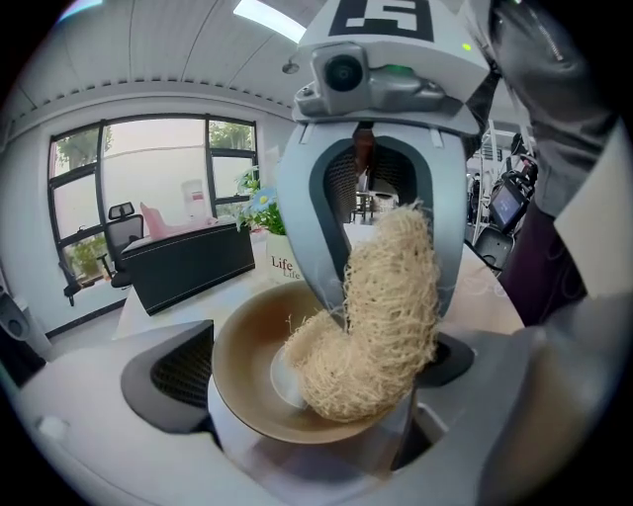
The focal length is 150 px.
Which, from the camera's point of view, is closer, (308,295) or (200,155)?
(308,295)

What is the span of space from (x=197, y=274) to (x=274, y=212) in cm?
16.8

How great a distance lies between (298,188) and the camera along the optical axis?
0.293 ft

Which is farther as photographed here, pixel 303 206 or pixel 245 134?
pixel 245 134

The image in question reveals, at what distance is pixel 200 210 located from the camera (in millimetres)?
1651

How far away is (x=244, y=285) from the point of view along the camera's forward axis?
23.7 centimetres

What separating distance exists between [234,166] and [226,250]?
9.280ft

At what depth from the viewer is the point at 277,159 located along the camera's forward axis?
7.185ft

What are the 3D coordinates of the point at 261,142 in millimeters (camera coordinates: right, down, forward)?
(-949, -2037, 2372)

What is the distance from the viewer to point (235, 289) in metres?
0.227

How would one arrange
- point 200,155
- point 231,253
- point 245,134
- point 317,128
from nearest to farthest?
point 317,128
point 231,253
point 200,155
point 245,134

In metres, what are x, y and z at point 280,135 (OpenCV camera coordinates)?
(-0.641, -2.334, 2.554)

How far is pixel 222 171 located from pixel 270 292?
287.7 cm

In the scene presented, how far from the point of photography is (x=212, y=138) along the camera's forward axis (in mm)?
1856

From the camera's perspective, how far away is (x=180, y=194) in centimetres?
174.1

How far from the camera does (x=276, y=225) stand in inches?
7.77

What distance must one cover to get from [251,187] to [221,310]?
0.178 meters
